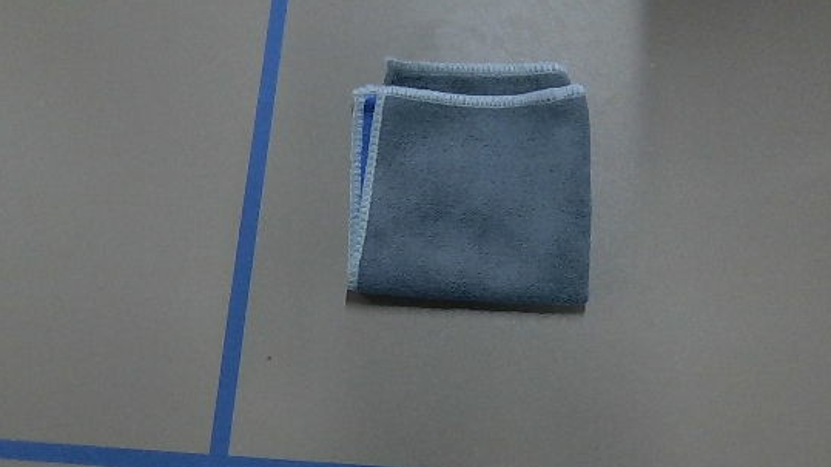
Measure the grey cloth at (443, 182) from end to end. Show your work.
Actual span ≈ 12.8 cm
Opposite edges: (352, 181), (589, 186)
Span in the image = √((589 - 352)² + (186 - 181)²) = 237 px
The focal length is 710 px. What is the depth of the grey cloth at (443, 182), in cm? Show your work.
Distance from the camera = focal length × actual span / span in the image = 710 × 12.8 / 237 = 38.3 cm
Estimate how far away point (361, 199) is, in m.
0.387
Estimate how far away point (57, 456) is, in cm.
37.3
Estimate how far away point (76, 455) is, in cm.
37.3
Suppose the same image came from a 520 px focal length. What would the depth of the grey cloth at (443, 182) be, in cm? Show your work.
Distance from the camera = focal length × actual span / span in the image = 520 × 12.8 / 237 = 28.1 cm
